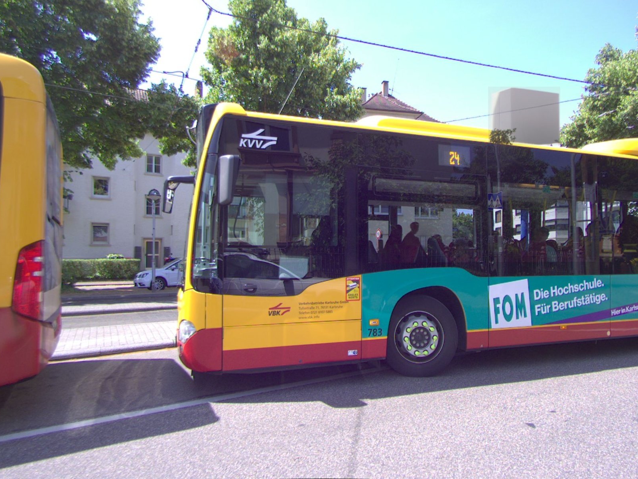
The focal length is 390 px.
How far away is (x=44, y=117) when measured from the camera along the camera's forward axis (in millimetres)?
3882

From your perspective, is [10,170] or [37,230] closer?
[10,170]

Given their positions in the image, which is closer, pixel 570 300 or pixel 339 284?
pixel 339 284

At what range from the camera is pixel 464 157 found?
4.81m

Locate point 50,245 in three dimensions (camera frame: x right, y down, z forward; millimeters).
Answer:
(-2804, 60, 4154)

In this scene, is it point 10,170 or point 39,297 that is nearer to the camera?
point 10,170

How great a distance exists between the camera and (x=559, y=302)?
16.9ft

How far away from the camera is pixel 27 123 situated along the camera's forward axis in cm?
331

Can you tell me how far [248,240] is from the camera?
4082mm

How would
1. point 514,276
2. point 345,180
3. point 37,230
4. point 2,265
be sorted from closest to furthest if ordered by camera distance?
point 2,265 → point 37,230 → point 345,180 → point 514,276

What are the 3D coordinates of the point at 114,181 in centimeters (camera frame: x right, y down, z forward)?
(-1357, -367, 2640)

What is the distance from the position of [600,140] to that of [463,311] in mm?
3552

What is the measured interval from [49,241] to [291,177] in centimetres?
252

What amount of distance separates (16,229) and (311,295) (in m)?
2.62

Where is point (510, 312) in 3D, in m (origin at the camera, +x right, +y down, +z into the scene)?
(2.41, 0.89, 4.89)

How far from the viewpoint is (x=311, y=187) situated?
4.26 meters

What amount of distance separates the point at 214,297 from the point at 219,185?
3.33 ft

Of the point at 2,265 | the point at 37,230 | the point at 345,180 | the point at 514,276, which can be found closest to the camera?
the point at 2,265

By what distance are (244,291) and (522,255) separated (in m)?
3.99

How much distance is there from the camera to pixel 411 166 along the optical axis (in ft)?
14.7

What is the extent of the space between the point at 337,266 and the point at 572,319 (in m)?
3.50

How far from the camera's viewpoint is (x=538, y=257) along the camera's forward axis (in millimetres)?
5245

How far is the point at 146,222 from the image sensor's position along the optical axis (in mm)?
27844
